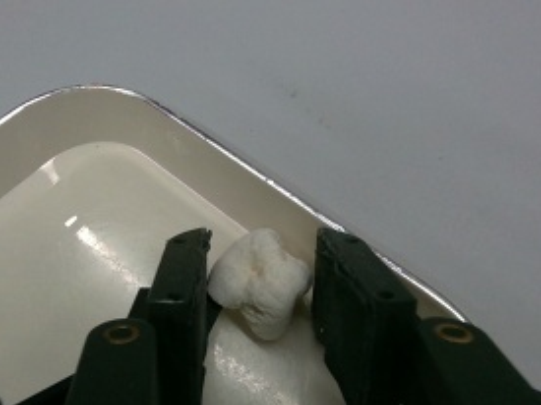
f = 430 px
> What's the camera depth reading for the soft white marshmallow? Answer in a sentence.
The camera is separated from the soft white marshmallow by 0.098 m.
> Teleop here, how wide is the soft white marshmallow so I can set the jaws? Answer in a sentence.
To grasp the soft white marshmallow, the gripper must open about 0.022 m.
